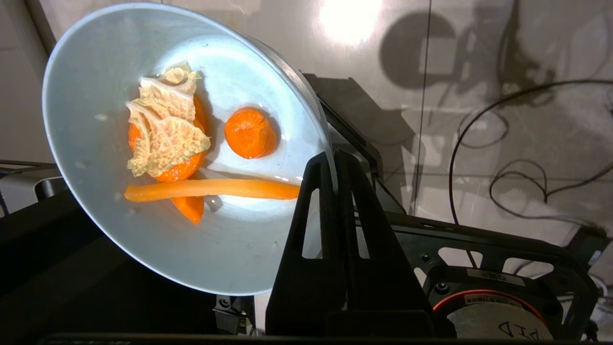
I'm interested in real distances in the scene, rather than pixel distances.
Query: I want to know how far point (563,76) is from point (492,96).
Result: 12.7 cm
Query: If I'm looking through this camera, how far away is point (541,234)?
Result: 76.4 cm
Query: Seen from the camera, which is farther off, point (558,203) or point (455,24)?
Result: point (558,203)
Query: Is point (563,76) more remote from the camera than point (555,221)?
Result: no
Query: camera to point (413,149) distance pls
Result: 75.0 cm
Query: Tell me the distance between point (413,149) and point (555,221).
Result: 38.3 cm
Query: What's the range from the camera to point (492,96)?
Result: 65.4 cm
